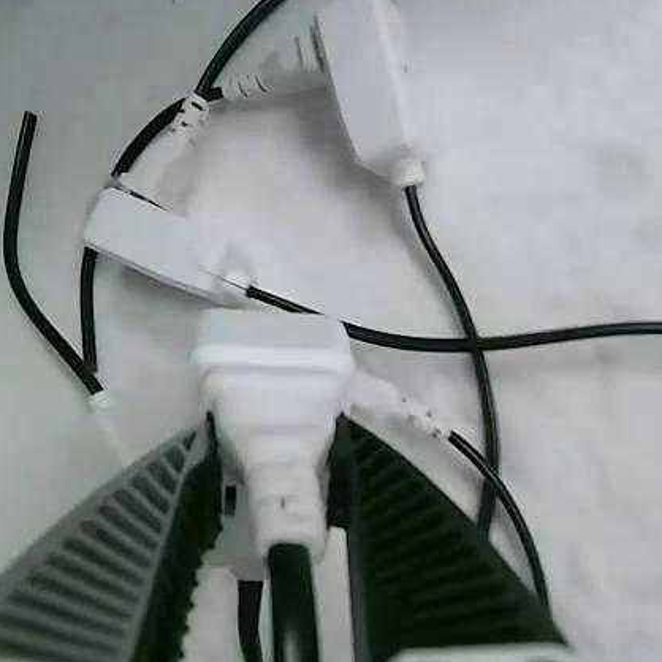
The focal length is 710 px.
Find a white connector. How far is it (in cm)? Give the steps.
Pixel: (152, 241)
Opposite edges: (92, 215), (251, 283)
Apparent size = √((251 - 92)² + (283 - 215)²) = 173 px
Real size ≈ 6.1 cm
Distance = focal length · real size / apparent size = 710 · 6.1 / 173 = 25.0 cm
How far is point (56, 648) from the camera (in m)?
0.080
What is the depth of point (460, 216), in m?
0.219
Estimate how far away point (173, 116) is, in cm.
25.6
